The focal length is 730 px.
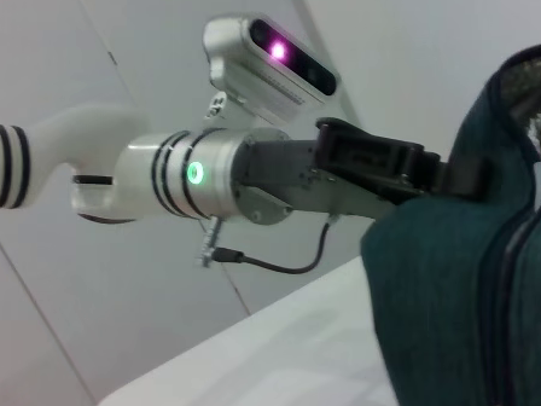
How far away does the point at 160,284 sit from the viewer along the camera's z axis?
161.1 centimetres

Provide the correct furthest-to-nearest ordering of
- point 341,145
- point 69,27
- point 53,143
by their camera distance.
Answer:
point 69,27 > point 53,143 > point 341,145

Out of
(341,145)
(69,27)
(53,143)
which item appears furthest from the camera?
(69,27)

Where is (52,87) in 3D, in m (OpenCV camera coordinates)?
(-0.448, -0.237, 1.517)

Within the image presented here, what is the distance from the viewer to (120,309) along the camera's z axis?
1.612 metres

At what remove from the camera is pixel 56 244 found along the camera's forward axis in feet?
5.138

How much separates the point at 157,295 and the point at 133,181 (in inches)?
45.41

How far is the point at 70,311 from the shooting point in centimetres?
159.8

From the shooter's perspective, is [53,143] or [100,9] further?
[100,9]

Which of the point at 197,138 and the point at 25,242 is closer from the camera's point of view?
the point at 197,138

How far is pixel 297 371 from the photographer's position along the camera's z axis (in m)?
0.570

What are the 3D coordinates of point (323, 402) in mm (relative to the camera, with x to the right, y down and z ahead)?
(37, 139, 510)

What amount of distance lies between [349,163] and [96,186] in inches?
9.65

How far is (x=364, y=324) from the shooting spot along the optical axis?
0.599 metres

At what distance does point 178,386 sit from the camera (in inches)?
26.04

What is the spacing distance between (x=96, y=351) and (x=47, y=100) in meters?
0.552

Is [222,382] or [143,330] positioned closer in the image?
[222,382]

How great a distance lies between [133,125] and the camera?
53.0 centimetres

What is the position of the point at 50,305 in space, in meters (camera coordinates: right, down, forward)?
(-0.475, 0.220, 1.590)

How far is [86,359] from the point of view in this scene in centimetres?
162.4

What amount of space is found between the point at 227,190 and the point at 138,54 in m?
1.170

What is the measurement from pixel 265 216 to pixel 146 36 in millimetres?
1172

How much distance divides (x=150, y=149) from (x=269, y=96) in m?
0.090
